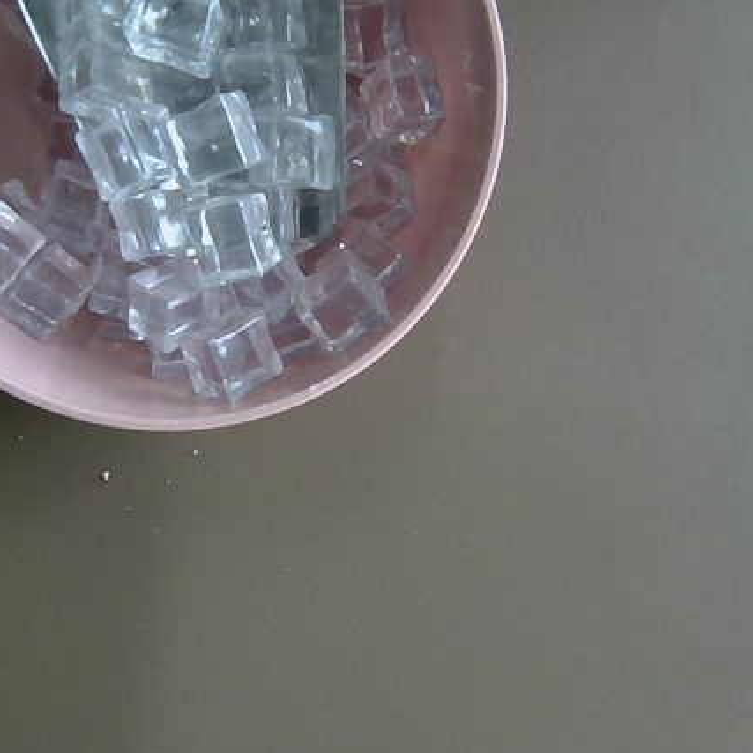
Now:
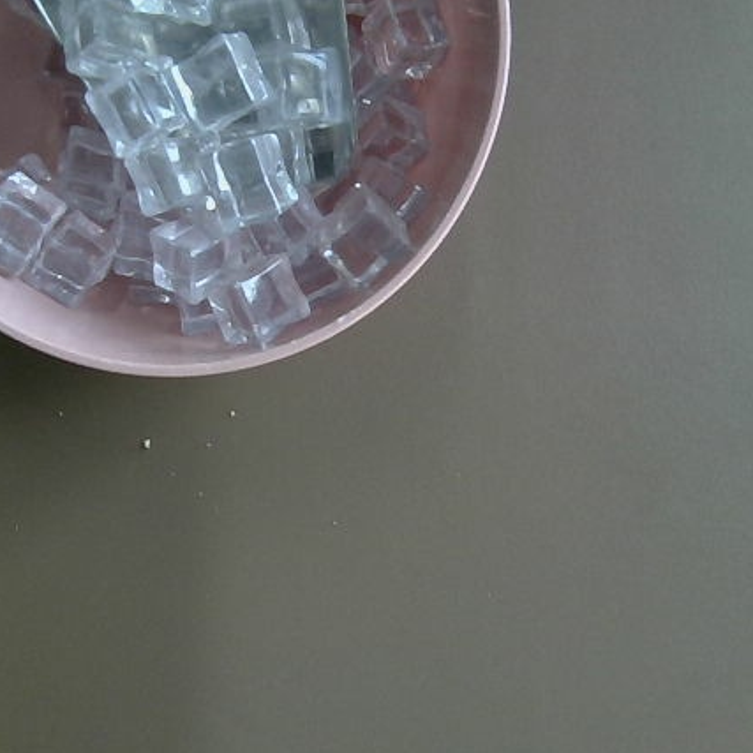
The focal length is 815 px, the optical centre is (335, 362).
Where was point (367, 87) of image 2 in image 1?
[359, 149]
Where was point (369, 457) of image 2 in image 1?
[328, 507]
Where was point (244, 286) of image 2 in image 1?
[218, 343]
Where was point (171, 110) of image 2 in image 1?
[162, 160]
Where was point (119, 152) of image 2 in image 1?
[104, 195]
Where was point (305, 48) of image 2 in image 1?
[302, 111]
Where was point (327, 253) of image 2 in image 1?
[304, 315]
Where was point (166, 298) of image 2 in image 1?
[139, 338]
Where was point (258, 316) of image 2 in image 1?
[230, 370]
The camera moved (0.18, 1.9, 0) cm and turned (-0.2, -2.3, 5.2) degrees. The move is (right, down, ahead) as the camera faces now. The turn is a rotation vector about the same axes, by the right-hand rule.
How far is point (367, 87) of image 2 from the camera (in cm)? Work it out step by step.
In image 1: (359, 149)
Lens distortion: small
Corrected for the turn = (359, 149) rotated by (0.2, 2.3, -5.2) degrees = (372, 143)
Parallax in y = 143 - 87 = 56 px
Pixels from centre = 143 - 362 = -219 px
Depth = (focal length · move down - pixels from centre · move ahead) / parallax = (815 · 1.9 - (-219) · 0) / 56 = (1548.5 - 0) / 56 = 1548.5 / 56 = 27.7 cm
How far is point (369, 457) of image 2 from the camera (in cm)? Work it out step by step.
In image 1: (328, 507)
Lens distortion: small
Corrected for the turn = (328, 507) rotated by (0.2, 2.3, -5.2) degrees = (374, 503)
Parallax in y = 503 - 457 = 46 px
Pixels from centre = 503 - 362 = 141 px
Depth = (focal length · move down - pixels from centre · move ahead) / parallax = (815 · 1.9 - 141 · 0) / 46 = (1548.5 - 0) / 46 = 1548.5 / 46 = 33.7 cm
